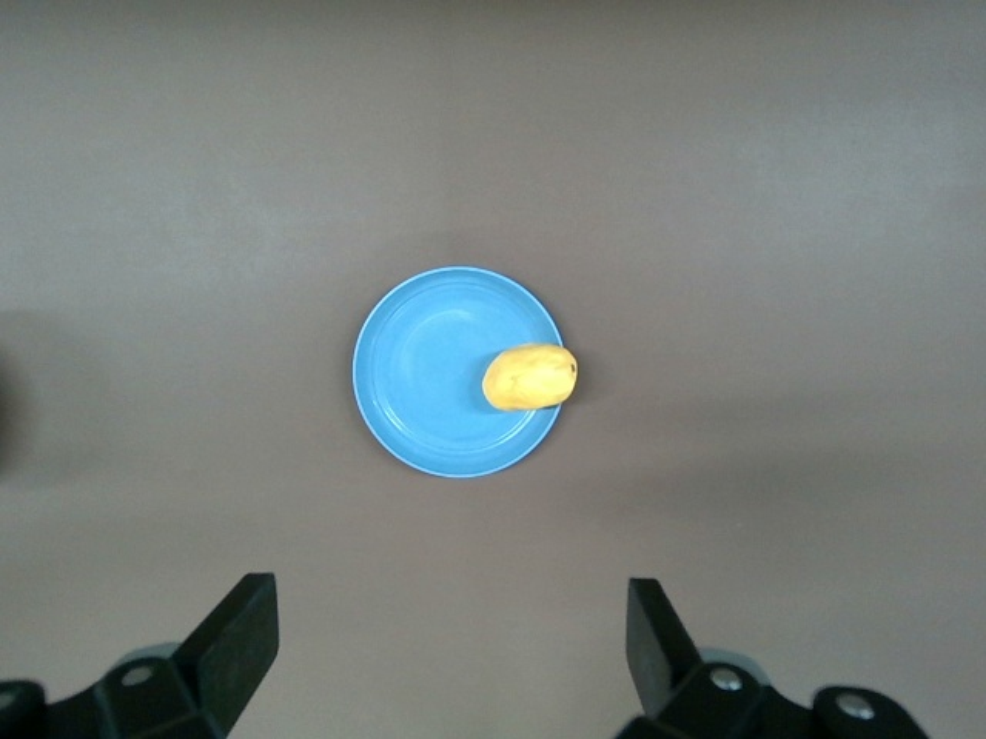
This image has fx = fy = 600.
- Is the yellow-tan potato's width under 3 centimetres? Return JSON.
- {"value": false}
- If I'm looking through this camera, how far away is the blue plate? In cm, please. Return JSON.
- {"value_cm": 57.9}
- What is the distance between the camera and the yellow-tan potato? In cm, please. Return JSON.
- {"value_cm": 51.6}
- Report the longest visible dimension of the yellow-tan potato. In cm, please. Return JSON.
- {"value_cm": 8.4}
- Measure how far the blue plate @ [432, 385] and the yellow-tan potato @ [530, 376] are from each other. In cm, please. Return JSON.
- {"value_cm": 11.2}
